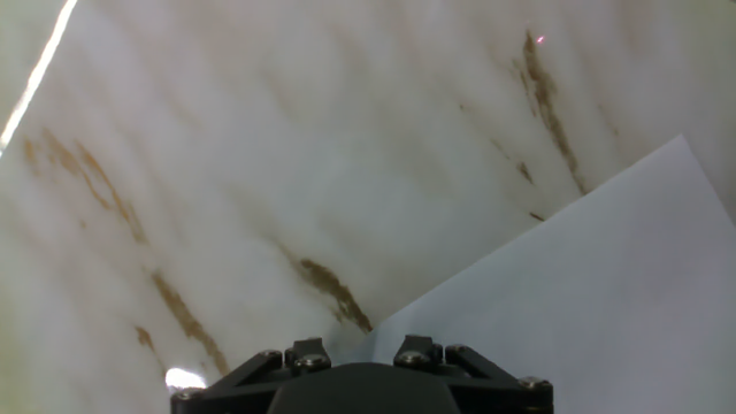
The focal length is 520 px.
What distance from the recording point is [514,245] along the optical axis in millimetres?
265

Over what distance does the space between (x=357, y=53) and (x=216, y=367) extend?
174 millimetres

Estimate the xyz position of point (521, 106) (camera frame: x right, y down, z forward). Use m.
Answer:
(0.074, -0.047, 0.258)

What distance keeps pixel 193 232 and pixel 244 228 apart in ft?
0.083

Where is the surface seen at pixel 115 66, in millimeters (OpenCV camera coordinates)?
(-123, -65, 251)

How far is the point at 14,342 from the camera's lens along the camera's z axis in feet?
0.866

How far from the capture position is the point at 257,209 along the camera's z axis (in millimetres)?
260

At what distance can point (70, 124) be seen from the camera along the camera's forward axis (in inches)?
9.97

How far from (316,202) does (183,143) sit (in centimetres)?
7.1

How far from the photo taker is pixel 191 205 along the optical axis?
0.259 meters

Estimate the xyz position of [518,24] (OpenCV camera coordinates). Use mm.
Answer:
(71, -86, 253)

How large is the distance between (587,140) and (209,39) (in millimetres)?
191

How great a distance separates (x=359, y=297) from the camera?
266mm

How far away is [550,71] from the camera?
0.840 ft

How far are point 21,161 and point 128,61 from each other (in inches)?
2.85

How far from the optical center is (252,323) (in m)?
0.266

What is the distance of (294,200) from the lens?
0.260m

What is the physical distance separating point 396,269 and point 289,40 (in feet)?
0.409

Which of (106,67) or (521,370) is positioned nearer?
(106,67)
